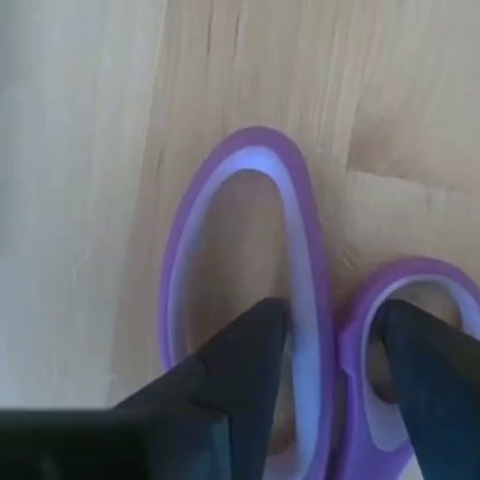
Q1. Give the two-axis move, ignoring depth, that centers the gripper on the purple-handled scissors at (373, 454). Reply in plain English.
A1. Adjust 0.3 inches to the right and 0.9 inches down.

